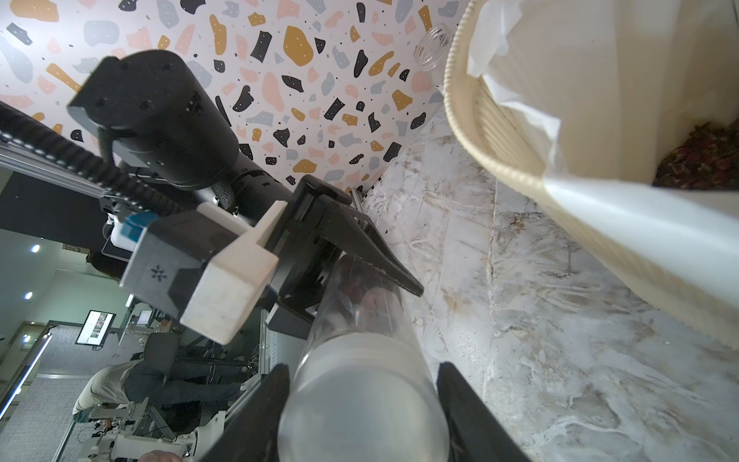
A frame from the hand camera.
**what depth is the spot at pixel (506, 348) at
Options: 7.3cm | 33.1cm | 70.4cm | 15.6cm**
33.1cm

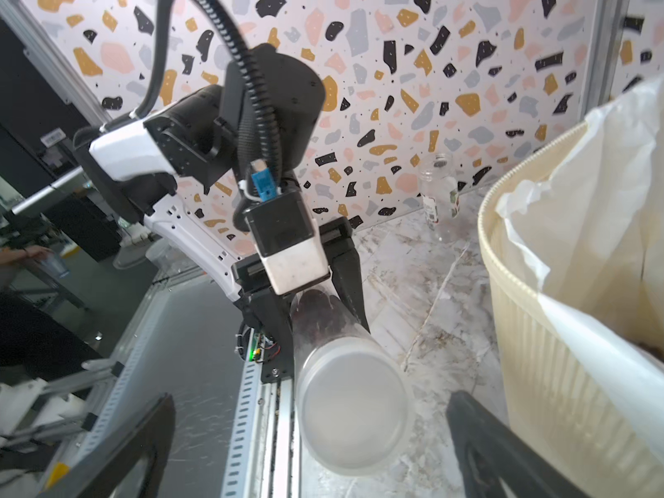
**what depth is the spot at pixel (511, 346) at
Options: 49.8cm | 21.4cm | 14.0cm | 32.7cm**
21.4cm

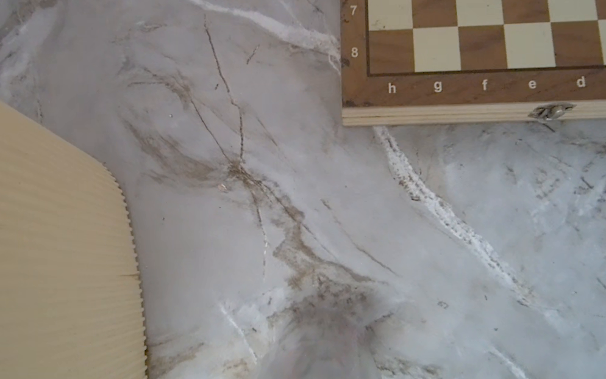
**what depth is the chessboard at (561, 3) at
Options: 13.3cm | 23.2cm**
23.2cm

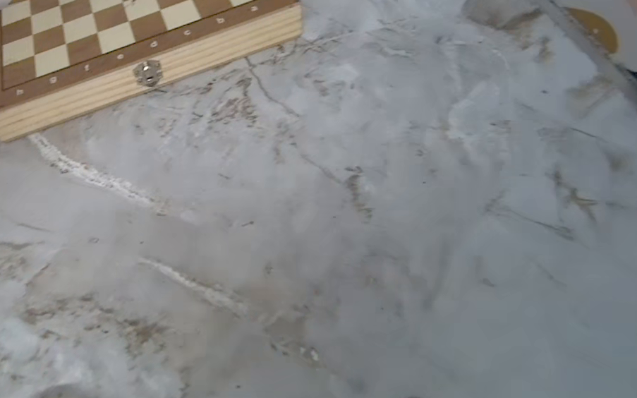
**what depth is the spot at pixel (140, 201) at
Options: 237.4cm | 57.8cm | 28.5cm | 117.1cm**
28.5cm

